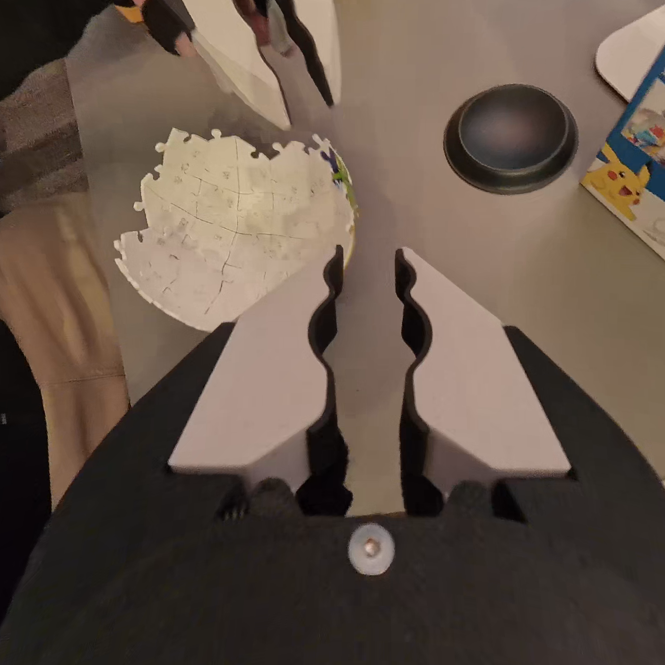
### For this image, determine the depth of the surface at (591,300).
Around 0.217 m.

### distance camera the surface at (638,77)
Around 0.227 m.

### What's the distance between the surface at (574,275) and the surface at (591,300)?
Around 0.018 m.

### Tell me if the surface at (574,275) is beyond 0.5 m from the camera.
No.

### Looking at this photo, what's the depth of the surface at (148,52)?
Around 0.362 m.

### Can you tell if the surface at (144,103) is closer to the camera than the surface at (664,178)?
No.

